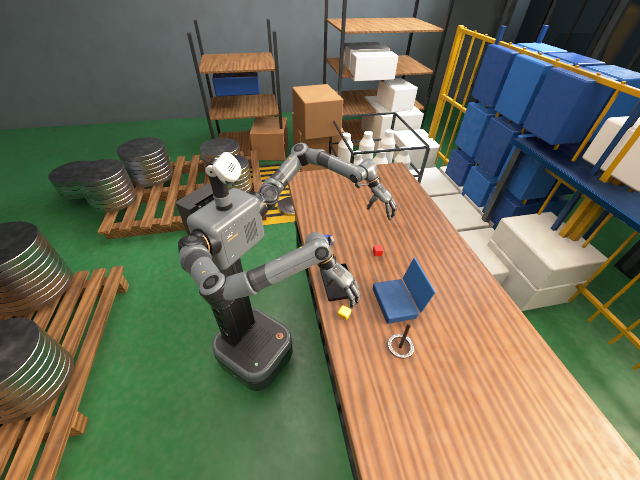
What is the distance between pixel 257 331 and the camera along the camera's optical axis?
2.113m

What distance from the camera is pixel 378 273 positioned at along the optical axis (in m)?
1.714

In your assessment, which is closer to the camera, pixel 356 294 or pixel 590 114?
pixel 356 294

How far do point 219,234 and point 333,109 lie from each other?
270.8 centimetres

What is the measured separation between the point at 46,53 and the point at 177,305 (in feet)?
14.919

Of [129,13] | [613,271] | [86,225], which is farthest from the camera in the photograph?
[129,13]

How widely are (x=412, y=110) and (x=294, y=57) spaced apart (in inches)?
86.55

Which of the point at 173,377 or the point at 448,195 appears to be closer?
the point at 173,377

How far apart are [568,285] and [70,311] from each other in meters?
3.827

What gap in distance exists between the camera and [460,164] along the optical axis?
345.0cm

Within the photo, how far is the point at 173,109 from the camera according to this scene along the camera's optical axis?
5.189 m

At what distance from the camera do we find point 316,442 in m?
1.860

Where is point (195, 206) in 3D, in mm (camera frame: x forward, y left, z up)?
(1298, 525, 141)

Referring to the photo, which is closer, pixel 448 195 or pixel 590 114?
pixel 590 114

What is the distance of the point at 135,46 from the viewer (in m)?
4.514

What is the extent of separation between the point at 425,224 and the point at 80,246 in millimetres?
3211

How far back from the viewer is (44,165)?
411.2cm

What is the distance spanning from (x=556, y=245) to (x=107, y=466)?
3338 mm

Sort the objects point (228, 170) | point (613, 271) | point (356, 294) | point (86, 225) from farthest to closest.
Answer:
point (86, 225) → point (613, 271) → point (228, 170) → point (356, 294)

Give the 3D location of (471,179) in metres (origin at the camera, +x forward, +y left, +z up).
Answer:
(3.301, -1.624, 0.649)

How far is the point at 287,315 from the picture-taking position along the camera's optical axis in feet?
8.200

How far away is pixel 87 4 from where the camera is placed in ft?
13.480

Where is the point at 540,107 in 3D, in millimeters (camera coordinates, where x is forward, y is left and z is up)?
(2404, -1722, 1034)
